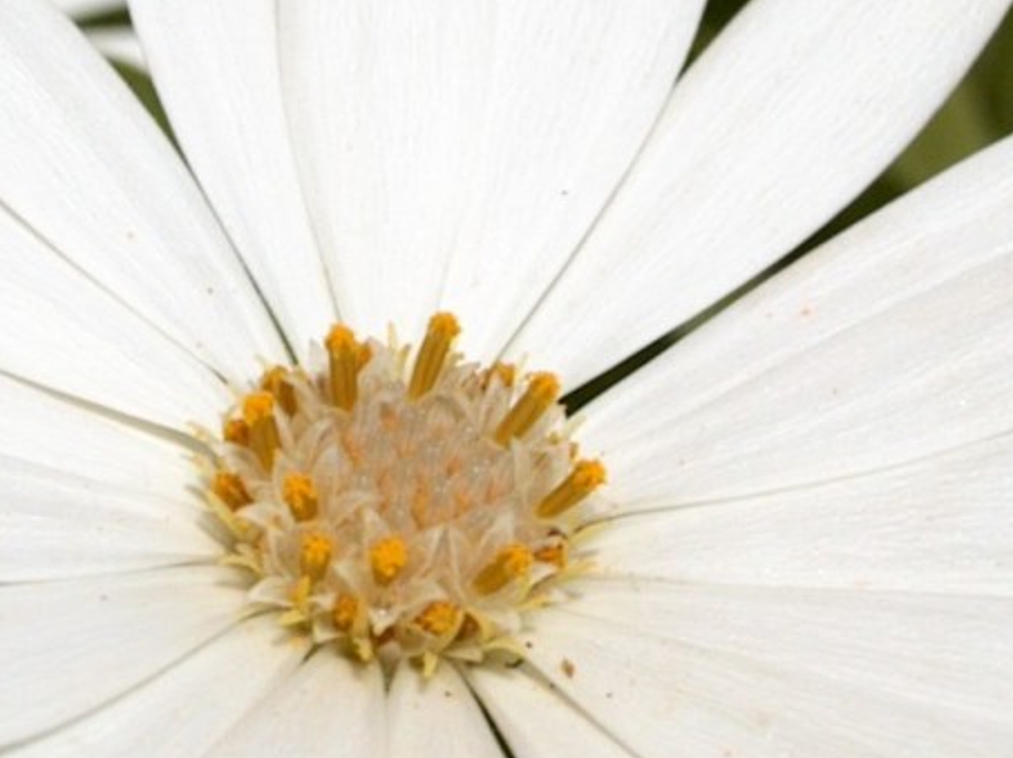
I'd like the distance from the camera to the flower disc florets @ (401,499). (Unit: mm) 147 mm, roughly.
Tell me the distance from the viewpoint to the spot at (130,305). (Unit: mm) Approximately 144 mm.
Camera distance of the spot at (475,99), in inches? 5.8 in.
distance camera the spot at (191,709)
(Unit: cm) Somewhere near 13.0 cm.
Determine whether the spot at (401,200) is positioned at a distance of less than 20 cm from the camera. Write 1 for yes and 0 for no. 1
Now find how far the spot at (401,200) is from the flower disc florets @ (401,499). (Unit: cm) Straight line: 1.2 cm.
